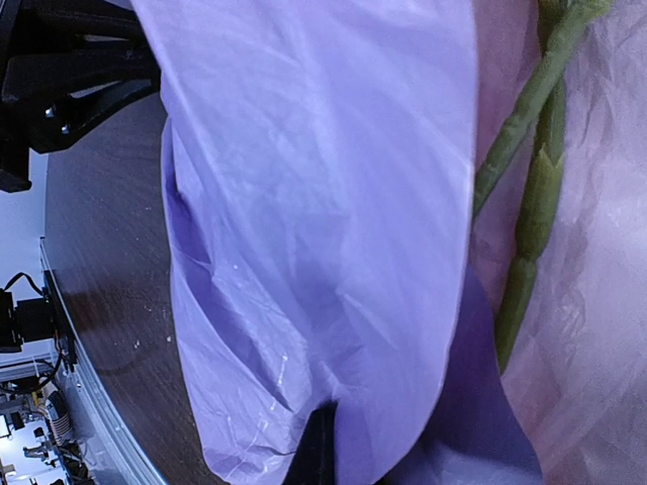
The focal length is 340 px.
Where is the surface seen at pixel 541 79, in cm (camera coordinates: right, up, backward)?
(4.9, 3.7, -6.2)

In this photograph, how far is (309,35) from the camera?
0.093 metres

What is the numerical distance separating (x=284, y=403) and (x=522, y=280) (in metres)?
0.074

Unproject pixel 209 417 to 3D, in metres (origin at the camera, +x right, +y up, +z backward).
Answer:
(-0.048, -0.072, -0.120)

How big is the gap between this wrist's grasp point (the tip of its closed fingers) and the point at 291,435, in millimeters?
14

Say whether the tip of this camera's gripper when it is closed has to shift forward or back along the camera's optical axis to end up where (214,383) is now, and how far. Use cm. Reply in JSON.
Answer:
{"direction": "forward", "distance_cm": 2.3}

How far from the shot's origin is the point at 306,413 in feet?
0.292

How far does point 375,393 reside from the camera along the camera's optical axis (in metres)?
0.076

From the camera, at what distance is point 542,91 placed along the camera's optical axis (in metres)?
0.063

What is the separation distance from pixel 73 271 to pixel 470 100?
39.9 cm

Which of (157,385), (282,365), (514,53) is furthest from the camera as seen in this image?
(157,385)

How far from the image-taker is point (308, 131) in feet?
0.310

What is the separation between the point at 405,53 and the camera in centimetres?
7.8

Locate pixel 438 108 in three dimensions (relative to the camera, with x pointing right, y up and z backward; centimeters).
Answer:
(2.6, 3.2, -7.5)

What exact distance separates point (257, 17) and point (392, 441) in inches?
5.27

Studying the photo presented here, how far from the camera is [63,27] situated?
0.092 m

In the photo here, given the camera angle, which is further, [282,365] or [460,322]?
[282,365]

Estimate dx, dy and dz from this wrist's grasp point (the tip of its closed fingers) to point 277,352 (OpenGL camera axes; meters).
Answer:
(-0.016, 0.022, -0.003)

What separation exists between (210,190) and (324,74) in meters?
0.051

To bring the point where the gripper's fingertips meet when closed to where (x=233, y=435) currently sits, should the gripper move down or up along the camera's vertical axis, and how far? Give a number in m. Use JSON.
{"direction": "down", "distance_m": 0.020}

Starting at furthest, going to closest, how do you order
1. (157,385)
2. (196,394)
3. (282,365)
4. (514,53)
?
1. (157,385)
2. (196,394)
3. (282,365)
4. (514,53)

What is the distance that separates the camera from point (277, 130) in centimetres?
9.9

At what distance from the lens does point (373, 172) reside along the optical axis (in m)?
0.084

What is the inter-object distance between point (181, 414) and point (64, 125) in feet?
0.537

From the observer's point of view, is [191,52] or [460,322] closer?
[460,322]
